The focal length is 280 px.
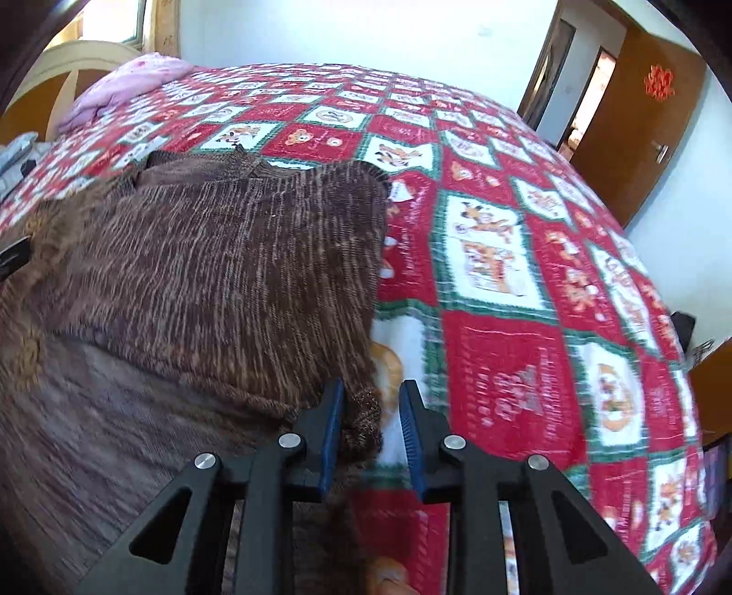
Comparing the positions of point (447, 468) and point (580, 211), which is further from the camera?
point (580, 211)

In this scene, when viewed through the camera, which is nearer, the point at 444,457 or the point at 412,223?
the point at 444,457

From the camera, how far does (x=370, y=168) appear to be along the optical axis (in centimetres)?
18.0

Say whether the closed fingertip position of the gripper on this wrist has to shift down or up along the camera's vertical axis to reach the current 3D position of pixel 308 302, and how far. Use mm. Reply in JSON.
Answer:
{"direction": "up", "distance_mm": 43}

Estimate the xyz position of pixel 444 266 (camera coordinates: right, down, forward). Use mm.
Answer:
(49, -32, 177)

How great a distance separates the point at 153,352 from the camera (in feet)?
0.350

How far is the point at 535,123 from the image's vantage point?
8.098 feet

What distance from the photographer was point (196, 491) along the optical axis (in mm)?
48

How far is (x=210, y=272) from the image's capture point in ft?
0.448

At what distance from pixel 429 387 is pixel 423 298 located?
5.4 centimetres

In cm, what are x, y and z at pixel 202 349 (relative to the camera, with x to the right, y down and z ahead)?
(-7.7, 1.6, 11.3)

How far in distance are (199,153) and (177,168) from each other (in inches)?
2.15

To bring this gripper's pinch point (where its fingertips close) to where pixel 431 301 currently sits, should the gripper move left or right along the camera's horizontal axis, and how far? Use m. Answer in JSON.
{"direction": "right", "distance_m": 0.035}

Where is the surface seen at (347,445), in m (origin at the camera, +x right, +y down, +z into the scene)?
(-0.008, 0.050, 0.100)

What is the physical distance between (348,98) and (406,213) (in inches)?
14.41

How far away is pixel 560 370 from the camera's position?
0.141 m

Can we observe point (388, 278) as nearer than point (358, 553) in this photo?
No

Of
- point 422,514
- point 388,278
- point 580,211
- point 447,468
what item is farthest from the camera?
point 580,211

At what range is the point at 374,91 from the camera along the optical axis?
0.476m

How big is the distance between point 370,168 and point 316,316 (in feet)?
0.389

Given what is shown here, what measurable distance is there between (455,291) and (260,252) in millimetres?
118

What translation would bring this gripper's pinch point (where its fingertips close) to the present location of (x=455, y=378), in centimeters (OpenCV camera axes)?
(4.1, -0.5, 0.2)

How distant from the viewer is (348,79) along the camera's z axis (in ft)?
1.743

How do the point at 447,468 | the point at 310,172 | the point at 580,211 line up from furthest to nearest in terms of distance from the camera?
the point at 580,211 → the point at 310,172 → the point at 447,468

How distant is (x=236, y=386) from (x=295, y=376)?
27mm

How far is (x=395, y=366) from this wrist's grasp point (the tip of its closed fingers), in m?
0.017

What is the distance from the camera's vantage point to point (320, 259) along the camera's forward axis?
0.150 m
